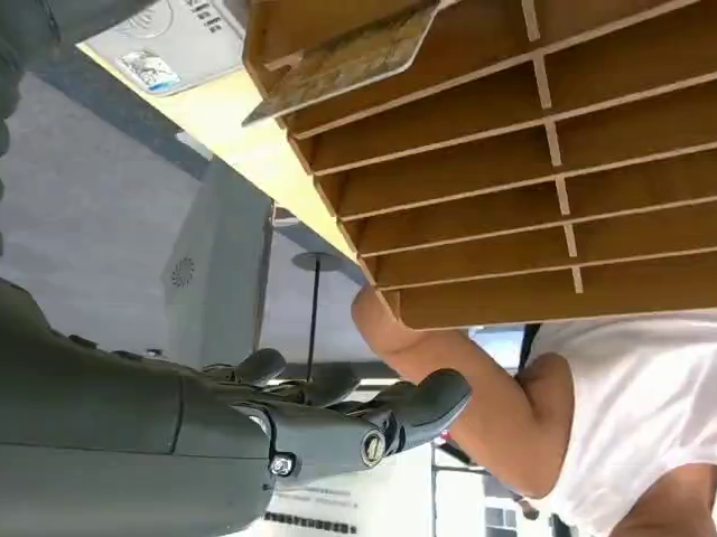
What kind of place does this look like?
It looks like an indoor room with grey flooring and a pale yellow tabletop.

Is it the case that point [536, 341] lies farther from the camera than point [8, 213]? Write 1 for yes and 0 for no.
0

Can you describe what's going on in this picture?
A dark robotic hand reaches into view near a brown organizer divided into many slots, with a thin flat panel at one end of it. A person in a white top is beside the organizer, and a pale table edge and a grey floor can be seen too. The whole view is tilted.

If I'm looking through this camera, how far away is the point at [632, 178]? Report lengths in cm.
Approx. 20.8cm

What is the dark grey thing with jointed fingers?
A robotic hand

